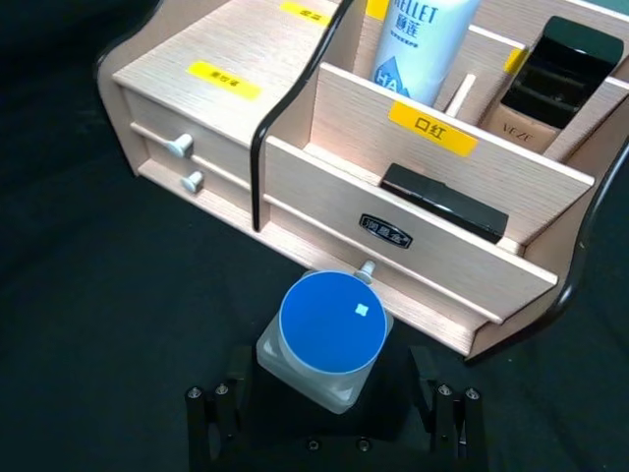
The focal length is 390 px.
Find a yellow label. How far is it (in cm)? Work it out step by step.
Location: (453, 140)
Edges: (391, 108), (472, 150)
Size in the image = √((472 - 391)² + (150 - 108)²) = 91 px
True size ≈ 5.0 cm
Distance = focal length · true size / size in the image = 390 · 5.0 / 91 = 21.4 cm
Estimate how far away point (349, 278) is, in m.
0.204
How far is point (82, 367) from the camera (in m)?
0.218
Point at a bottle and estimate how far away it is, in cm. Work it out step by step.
Location: (423, 34)
Edges: (384, 23), (455, 53)
Size in the image = √((455 - 384)² + (53 - 23)²) = 77 px
True size ≈ 4.1 cm
Distance = focal length · true size / size in the image = 390 · 4.1 / 77 = 20.8 cm
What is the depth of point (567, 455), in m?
0.216
